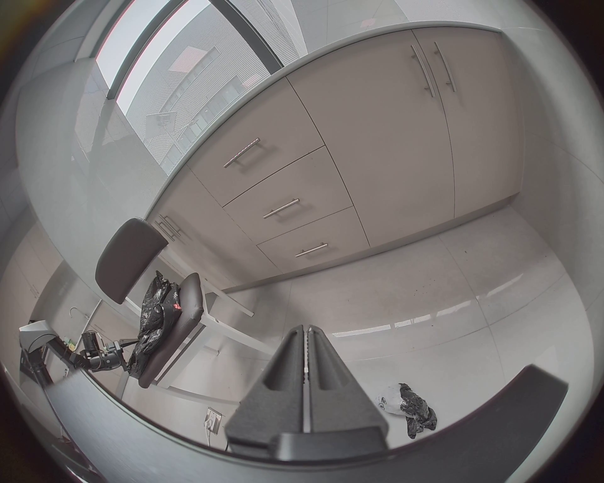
Input: From the camera, how far is the surface at (399, 155) (inches)? Leave out the unit.
Output: 16
Input: At what distance from the camera does the surface at (230, 126) appear (inches)? Leave out the unit.
Output: 16
Input: Depth of the surface at (269, 270) from the viewer (inches)? Leave out the unit.
Output: 33
Input: depth of the surface at (287, 209)
(in inches) Leave out the unit.
Output: 23
Input: I need the actual distance from the surface at (230, 126) to the surface at (399, 155), not the on-screen one. (in inches) Leave out the unit.
Output: 20
Input: Depth reading at the surface at (224, 127) (inches)? Leave out the unit.
Output: 16
Input: What depth would a depth sensor at the camera report for the surface at (389, 110) (inches)? Leave out the unit.
Output: 13
